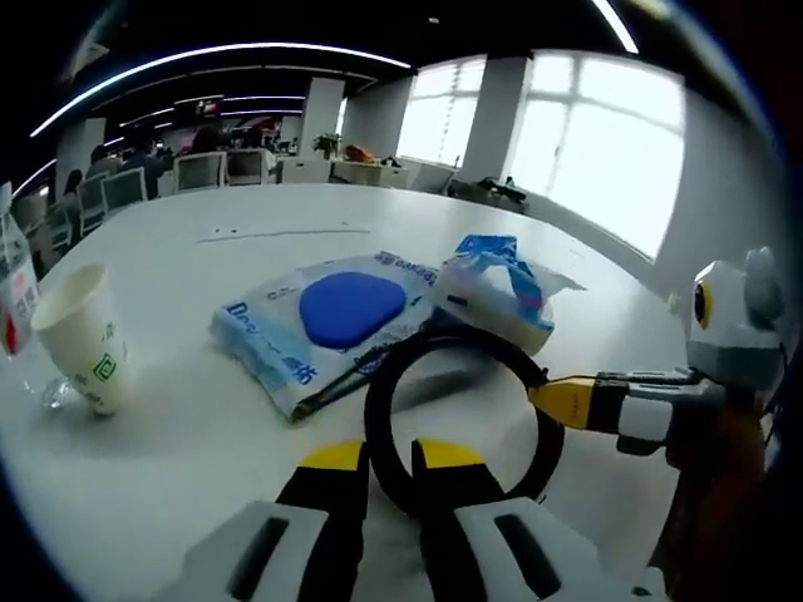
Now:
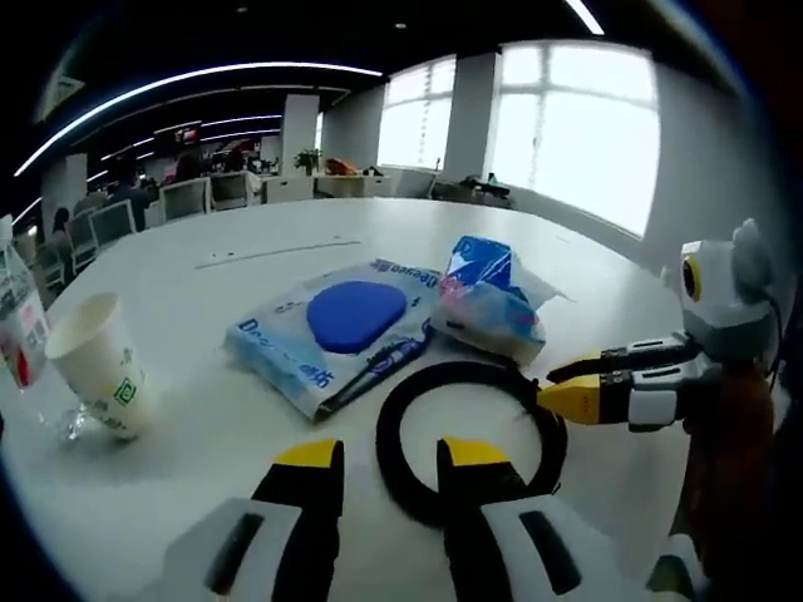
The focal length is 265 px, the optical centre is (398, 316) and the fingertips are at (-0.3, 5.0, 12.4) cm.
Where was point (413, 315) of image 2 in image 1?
[411, 314]
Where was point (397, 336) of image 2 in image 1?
[390, 336]
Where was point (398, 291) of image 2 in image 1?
[399, 287]
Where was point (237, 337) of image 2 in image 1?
[224, 321]
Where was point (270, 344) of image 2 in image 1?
[257, 331]
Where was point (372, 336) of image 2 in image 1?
[364, 333]
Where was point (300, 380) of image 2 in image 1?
[281, 374]
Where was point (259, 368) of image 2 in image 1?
[242, 355]
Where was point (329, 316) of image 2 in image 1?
[322, 307]
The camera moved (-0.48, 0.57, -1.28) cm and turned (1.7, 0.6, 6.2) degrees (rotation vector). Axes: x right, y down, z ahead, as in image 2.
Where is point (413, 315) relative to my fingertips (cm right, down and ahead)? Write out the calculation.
In image 1: (411, 314)
Lens distortion: small
Corrected for the turn = (411, 314) rotated by (-1.7, -0.6, -6.2) degrees = (408, 321)
Shift in y = 321 - 315 = 6 px, too small to triangulate
Estimated depth: about 25.2 cm
Right of the camera = (x - centre x) * depth / focal length = (413 - 398) * 25.2 / 265 = 1.4 cm
Down from the camera = (y - centre y) * depth / focal length = (315 - 316) * 25.2 / 265 = -0.1 cm
From the fingertips = (right, down, depth) - fingertips = (1.4, -0.1, 25.2) - (-0.3, 5.0, 12.4) = (1.7, -5.1, 12.8) cm
Between the fingers? no
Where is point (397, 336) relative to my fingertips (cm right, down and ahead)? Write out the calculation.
In image 1: (390, 336)
Lens distortion: small
Corrected for the turn = (390, 336) rotated by (-1.7, -0.6, -6.2) degrees = (390, 345)
Shift in y = 345 - 336 = 9 px, too small to triangulate
Estimated depth: about 22.4 cm
Right of the camera = (x - centre x) * depth / focal length = (397 - 398) * 22.4 / 265 = -0.1 cm
Down from the camera = (y - centre y) * depth / focal length = (336 - 316) * 22.4 / 265 = 1.7 cm
From the fingertips = (right, down, depth) - fingertips = (-0.1, 1.7, 22.4) - (-0.3, 5.0, 12.4) = (0.2, -3.3, 10.0) cm
Between the fingers? no
